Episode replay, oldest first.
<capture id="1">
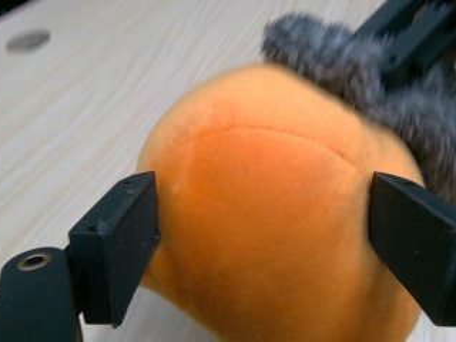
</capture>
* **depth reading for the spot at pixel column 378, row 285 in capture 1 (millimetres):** 89
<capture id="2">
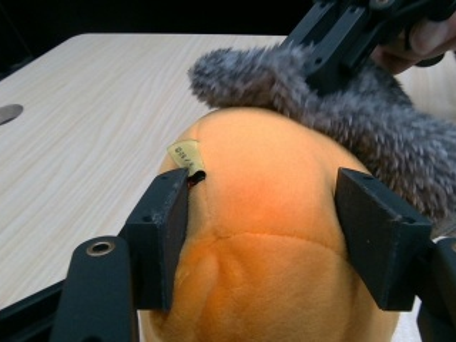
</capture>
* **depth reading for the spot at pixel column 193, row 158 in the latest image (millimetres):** 98
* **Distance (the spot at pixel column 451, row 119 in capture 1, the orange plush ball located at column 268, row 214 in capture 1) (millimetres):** 85
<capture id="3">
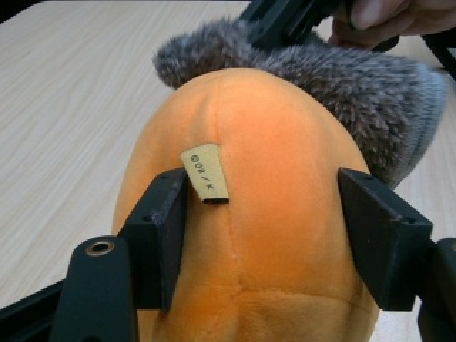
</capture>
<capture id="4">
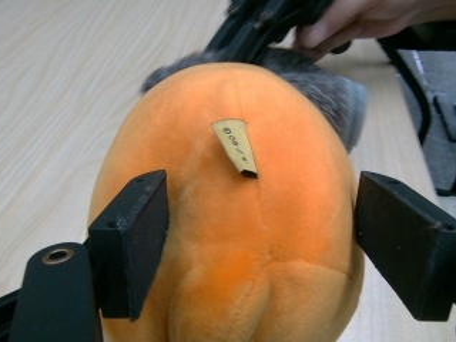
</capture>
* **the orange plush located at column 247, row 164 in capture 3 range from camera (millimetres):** 81
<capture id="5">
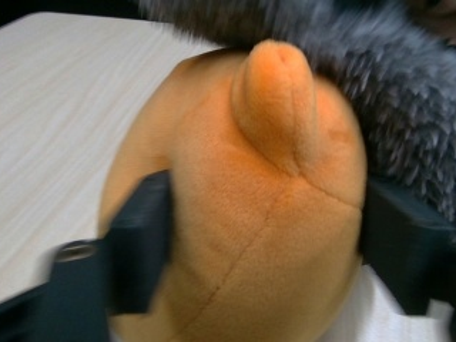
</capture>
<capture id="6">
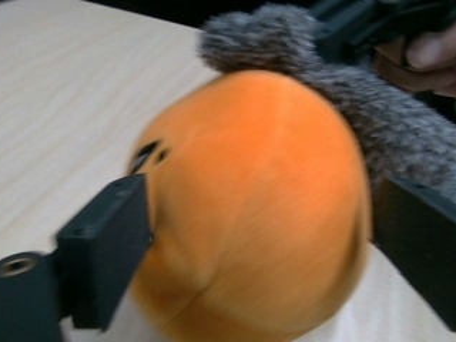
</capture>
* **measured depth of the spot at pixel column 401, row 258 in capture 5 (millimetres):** 70
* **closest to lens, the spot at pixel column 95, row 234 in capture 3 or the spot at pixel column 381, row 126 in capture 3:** spot at pixel column 381, row 126 in capture 3
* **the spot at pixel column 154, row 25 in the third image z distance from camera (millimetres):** 419
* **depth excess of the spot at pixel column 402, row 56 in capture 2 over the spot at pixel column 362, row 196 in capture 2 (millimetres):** 106
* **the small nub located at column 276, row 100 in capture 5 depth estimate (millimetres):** 69
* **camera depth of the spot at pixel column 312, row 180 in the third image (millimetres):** 81
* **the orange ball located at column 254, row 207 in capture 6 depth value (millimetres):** 94
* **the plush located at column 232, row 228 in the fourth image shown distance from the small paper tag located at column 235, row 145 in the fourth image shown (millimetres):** 24
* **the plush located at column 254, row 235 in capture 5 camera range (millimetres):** 75
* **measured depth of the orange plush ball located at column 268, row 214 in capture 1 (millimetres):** 89
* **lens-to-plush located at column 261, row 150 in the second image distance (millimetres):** 95
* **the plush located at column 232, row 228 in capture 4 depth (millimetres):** 88
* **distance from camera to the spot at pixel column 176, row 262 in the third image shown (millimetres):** 76
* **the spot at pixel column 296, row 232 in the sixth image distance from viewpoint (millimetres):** 93
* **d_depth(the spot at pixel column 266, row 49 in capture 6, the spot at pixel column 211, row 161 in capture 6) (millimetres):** 30
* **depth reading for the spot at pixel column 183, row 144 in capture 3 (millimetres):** 93
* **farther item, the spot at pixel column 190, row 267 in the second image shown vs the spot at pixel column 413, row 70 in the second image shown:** spot at pixel column 413, row 70 in the second image shown
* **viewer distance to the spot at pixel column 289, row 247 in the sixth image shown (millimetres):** 92
